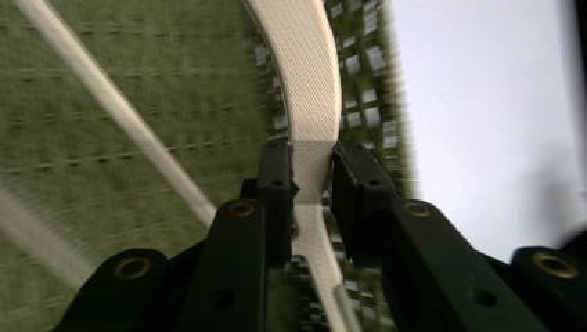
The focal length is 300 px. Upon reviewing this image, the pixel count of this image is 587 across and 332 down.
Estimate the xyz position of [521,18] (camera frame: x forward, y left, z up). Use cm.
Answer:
(45.7, -34.8, 22.6)

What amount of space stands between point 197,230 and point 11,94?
0.383 ft

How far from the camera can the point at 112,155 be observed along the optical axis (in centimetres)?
16.8

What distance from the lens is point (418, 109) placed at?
12.56 inches

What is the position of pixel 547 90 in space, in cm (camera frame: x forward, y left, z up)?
(50.4, -42.9, 12.8)

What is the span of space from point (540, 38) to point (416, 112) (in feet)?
1.21

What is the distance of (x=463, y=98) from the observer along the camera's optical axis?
14.35 inches

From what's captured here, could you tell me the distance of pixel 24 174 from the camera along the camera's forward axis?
148 millimetres

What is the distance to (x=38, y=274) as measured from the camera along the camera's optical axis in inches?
5.87

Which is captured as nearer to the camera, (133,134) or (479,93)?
(133,134)

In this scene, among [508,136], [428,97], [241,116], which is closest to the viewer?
[241,116]

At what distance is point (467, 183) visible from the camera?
36.4 centimetres

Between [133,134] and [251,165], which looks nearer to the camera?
[133,134]

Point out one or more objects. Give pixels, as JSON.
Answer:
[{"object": "white hanger", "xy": [309, 104]}]

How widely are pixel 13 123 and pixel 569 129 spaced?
0.76m

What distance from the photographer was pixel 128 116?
17.2 cm

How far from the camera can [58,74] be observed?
156 millimetres

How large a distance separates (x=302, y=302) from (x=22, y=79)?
217mm
